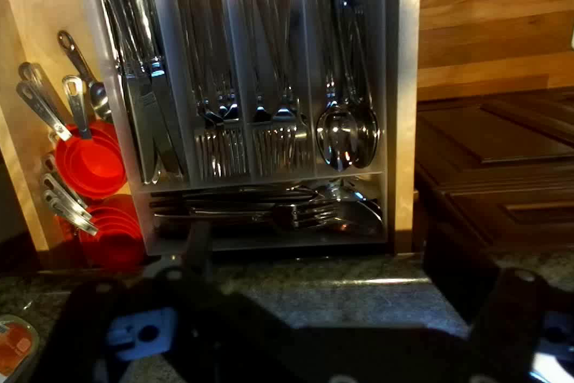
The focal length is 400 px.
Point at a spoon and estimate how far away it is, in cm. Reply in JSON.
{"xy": [95, 85], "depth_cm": 44.4}
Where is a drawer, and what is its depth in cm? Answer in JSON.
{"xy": [9, 27], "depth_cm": 43.5}
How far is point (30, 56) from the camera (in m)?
0.455
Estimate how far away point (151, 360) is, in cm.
41.2
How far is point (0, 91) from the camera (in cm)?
42.3
